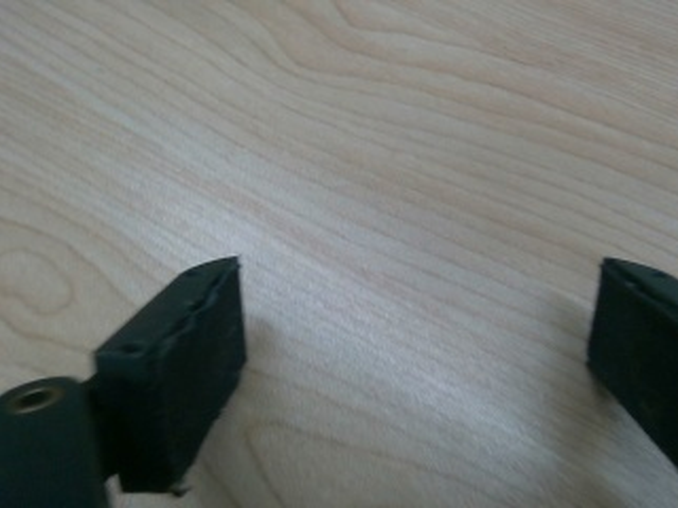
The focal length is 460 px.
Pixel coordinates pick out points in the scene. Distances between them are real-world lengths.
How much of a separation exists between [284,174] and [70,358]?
6.6 cm

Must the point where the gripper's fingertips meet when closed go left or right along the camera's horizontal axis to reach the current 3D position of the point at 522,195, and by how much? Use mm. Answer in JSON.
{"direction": "right", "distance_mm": 30}

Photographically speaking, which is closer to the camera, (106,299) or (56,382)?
(56,382)

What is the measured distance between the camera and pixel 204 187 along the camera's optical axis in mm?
127

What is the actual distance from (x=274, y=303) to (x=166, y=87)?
82 millimetres

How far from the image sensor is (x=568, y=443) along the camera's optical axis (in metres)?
0.089

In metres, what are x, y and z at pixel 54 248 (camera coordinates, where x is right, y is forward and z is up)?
(-0.071, 0.121, 0.001)

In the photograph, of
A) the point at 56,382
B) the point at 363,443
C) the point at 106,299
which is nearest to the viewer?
the point at 56,382

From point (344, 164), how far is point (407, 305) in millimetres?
45

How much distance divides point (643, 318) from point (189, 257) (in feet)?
0.321

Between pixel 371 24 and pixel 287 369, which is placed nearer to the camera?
pixel 287 369

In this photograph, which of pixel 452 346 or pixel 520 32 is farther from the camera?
pixel 520 32

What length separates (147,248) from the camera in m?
0.119

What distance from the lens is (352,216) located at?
4.67 inches

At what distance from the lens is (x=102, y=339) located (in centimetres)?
10.8

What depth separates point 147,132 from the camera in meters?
0.138

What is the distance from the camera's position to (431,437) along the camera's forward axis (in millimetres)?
92

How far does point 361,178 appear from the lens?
124mm

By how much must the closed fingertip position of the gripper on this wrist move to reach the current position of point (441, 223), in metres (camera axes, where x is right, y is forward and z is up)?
(0.008, 0.004, 0.014)

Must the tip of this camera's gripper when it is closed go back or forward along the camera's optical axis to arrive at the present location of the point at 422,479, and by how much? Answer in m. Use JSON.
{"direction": "back", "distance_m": 0.023}

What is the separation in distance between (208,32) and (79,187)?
6.8 cm

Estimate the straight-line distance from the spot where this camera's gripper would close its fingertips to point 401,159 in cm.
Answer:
3.6

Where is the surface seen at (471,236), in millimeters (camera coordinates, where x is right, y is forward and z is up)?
(33, 113, 5)

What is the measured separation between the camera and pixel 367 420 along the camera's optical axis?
95mm

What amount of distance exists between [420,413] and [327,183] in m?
0.063

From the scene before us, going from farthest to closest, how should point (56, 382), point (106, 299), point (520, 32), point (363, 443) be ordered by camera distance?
point (520, 32) > point (106, 299) > point (363, 443) > point (56, 382)

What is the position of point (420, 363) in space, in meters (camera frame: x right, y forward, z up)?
(0.018, 0.099, -0.024)
